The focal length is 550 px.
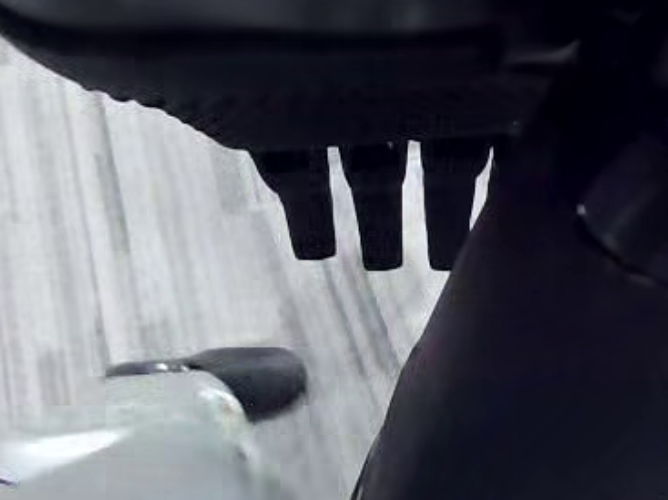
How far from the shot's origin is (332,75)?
59mm

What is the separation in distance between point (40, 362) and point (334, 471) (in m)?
0.322

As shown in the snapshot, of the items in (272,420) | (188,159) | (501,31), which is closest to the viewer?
(501,31)

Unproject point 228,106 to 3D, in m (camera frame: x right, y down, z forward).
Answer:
(-0.012, -0.016, 0.066)

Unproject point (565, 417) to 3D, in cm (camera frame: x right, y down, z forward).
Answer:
(2.6, 1.9, 5.8)

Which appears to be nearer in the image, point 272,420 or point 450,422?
point 450,422

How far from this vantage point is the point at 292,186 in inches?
5.23

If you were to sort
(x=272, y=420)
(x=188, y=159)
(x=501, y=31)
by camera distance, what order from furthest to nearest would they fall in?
(x=188, y=159)
(x=272, y=420)
(x=501, y=31)

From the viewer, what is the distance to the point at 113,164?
68.4 centimetres

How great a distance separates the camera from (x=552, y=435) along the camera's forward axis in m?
0.060

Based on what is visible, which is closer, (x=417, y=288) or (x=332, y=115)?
(x=332, y=115)

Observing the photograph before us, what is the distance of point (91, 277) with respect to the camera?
0.642 m

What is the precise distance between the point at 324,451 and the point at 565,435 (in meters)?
0.565

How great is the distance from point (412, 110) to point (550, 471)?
0.047 meters

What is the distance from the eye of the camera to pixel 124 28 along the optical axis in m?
0.053

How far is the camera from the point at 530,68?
0.055 m

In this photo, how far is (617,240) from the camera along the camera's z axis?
0.155 feet

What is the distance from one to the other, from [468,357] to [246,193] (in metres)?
0.624

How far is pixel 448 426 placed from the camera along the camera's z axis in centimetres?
6.8

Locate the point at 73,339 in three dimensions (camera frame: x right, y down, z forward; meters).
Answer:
(-0.269, 0.096, 0.621)

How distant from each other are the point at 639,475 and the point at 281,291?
0.585 meters
